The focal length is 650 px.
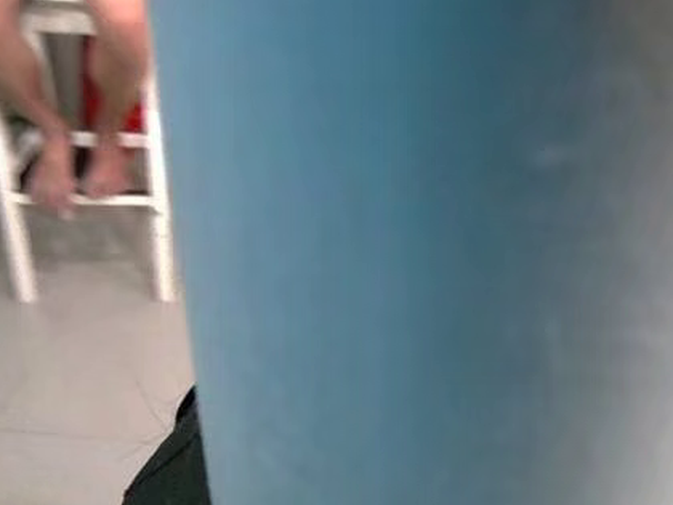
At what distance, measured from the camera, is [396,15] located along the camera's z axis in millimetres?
39

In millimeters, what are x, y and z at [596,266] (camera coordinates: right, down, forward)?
(18, 1, 44)

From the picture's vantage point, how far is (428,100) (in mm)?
40

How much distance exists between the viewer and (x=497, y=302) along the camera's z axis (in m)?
0.045

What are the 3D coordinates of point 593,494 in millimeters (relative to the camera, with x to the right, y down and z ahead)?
(20, 19, 51)

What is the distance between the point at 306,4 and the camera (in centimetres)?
4.0

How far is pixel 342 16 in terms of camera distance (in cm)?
4.0

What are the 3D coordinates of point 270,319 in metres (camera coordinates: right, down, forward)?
(-0.005, 0.005, 0.050)

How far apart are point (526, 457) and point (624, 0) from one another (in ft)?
0.107

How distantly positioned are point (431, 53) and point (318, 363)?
0.024 meters

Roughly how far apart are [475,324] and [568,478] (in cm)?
1.6

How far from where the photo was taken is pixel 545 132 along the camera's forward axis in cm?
4.1

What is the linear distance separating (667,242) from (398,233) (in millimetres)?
18

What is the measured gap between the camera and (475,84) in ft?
0.131

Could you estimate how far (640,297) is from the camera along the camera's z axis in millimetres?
45

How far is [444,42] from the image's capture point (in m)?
0.039
